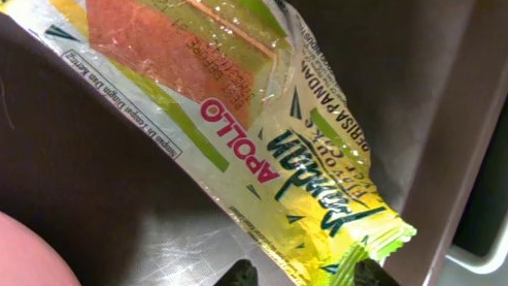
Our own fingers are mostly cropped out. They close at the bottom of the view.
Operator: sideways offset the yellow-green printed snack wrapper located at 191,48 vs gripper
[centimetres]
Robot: Left 2.9 centimetres.
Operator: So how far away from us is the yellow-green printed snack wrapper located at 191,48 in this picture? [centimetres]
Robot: 8.9 centimetres.
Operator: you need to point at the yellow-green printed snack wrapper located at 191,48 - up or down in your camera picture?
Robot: Up.
